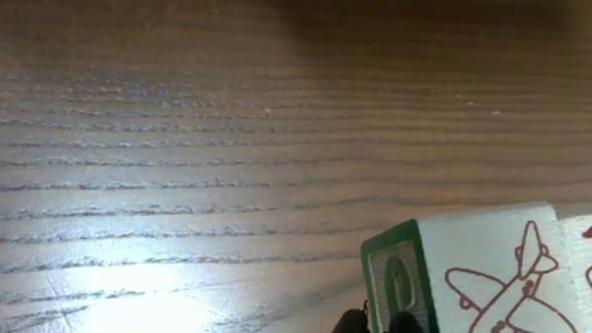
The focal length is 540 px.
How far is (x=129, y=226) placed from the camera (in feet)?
0.571

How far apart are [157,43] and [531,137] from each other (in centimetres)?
14.8

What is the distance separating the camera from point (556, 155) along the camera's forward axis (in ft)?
0.714

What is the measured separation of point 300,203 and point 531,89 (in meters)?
0.104

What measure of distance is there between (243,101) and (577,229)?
4.19 inches

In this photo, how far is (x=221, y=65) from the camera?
0.168m

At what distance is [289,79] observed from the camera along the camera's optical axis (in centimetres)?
17.5

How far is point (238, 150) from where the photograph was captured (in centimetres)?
17.7

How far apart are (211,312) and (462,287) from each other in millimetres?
117

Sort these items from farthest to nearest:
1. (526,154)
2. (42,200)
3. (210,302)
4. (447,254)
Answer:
(526,154), (210,302), (42,200), (447,254)

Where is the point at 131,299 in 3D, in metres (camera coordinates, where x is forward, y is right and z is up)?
(0.181, -0.051, -0.042)

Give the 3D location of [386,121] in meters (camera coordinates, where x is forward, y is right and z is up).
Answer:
(0.189, 0.033, 0.016)

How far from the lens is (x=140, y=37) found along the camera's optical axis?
0.522ft

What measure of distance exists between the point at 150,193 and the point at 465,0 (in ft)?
0.410

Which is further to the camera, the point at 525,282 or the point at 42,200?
the point at 42,200

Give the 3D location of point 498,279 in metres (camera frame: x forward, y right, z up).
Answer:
(0.094, 0.037, -0.021)

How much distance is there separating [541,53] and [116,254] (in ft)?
0.558

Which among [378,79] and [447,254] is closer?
[447,254]

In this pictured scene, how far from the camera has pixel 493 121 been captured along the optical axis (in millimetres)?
203

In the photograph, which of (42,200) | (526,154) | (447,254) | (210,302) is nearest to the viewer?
(447,254)

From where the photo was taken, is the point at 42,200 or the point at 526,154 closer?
the point at 42,200

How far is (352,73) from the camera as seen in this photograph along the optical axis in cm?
18.0

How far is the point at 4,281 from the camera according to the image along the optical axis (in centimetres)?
16.8
